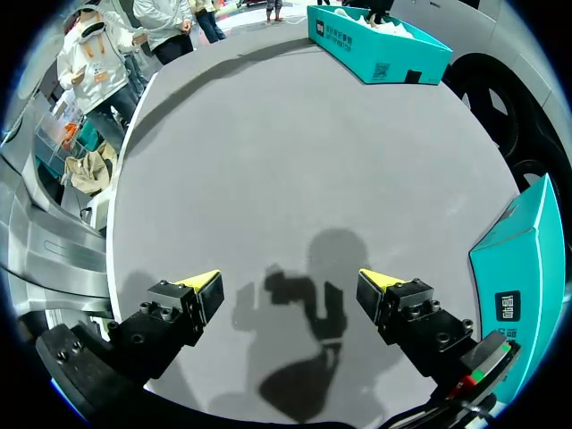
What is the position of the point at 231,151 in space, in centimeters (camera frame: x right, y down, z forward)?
(-9.7, -8.9, 29.3)

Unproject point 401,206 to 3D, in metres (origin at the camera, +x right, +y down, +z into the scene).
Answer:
(0.158, 0.000, 0.235)

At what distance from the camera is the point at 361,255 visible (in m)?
0.22

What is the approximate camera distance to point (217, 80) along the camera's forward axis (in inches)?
15.52

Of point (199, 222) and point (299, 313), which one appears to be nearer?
point (299, 313)

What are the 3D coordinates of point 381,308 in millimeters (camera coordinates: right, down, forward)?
(44, 50, 75)

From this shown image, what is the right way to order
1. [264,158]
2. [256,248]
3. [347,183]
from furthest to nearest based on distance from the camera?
[264,158], [347,183], [256,248]

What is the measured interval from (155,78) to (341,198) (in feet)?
2.86

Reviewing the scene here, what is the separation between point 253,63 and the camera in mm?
412

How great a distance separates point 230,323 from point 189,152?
0.29 m

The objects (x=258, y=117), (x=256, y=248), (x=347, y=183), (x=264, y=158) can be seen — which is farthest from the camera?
(x=258, y=117)

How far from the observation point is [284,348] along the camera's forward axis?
182 mm

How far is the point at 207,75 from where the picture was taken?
1.371 ft

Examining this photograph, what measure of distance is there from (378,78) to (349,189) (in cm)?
30.2

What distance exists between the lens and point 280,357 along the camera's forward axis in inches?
7.00

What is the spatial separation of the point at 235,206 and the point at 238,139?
12.2 cm

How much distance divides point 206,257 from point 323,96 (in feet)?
1.16

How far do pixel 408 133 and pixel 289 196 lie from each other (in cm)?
25.2

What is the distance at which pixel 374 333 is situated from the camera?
0.18 metres

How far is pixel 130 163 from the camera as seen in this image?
0.32m

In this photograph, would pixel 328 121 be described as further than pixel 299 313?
Yes

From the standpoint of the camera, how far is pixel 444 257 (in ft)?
0.66

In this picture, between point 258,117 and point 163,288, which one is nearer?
point 163,288
